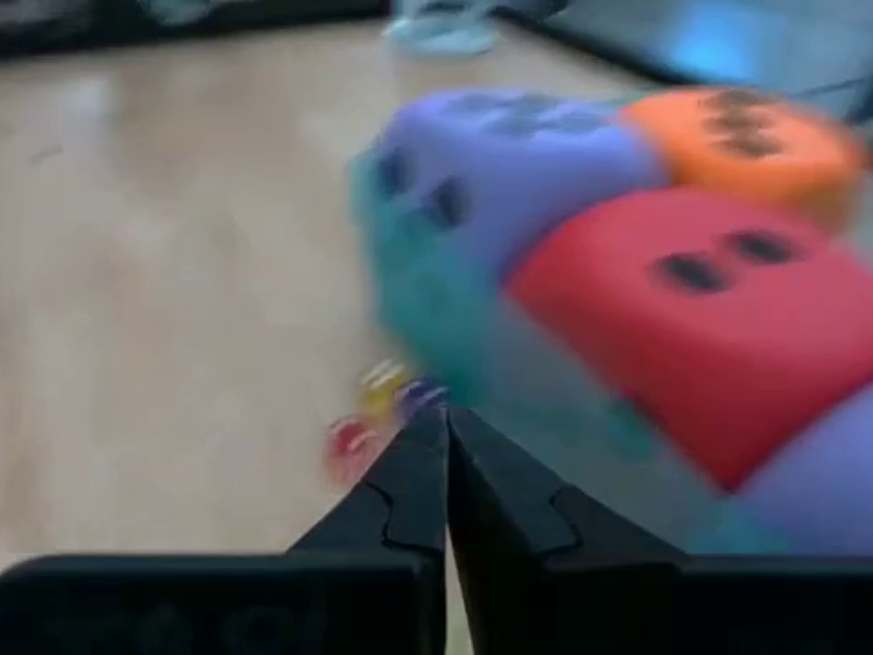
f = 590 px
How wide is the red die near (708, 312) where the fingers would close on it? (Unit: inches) 3.0
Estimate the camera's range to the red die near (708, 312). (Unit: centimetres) 13.2
